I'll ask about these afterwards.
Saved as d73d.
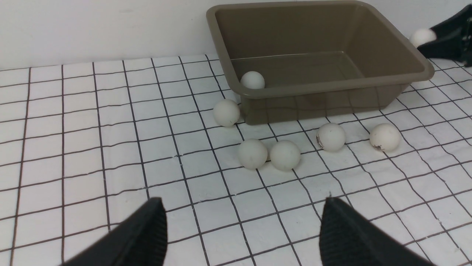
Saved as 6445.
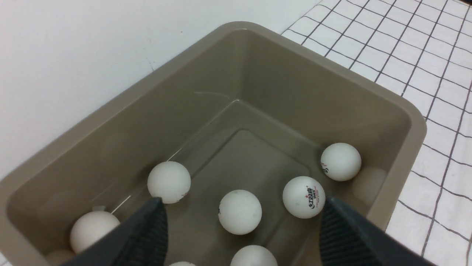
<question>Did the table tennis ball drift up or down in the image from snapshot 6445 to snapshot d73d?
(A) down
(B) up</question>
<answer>B</answer>
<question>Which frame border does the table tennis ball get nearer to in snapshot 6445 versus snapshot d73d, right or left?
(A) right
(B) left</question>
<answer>B</answer>
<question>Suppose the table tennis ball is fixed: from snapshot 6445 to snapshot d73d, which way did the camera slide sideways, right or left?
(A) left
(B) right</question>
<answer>A</answer>
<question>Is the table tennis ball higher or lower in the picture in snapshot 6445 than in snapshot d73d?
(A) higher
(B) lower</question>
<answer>B</answer>
